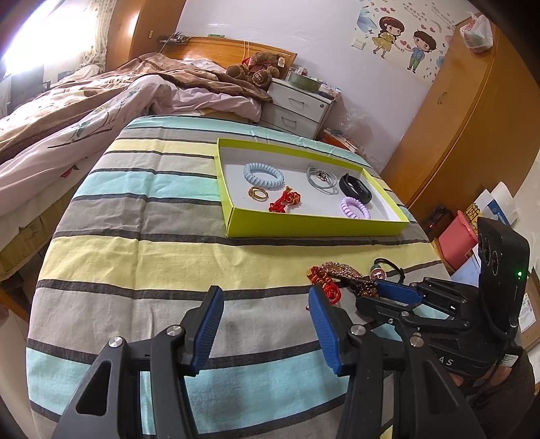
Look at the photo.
Depth comparison of the spot at 141,346 and the spot at 416,286: the farther is the spot at 416,286.
As far as I can tell, the spot at 300,65 is one hundred twenty-three centimetres from the camera.
In this image, the depth of the spot at 156,251 is roughly fifteen centimetres.
The 3D distance between the spot at 411,223 and the spot at 417,131 comes to one hundred nineteen centimetres.
In this image, the depth of the spot at 417,131 is roughly one hundred centimetres.
